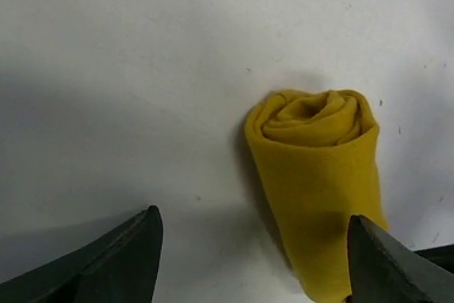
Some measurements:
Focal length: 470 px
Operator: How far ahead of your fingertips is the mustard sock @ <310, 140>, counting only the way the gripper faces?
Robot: Roughly 0.024 m.
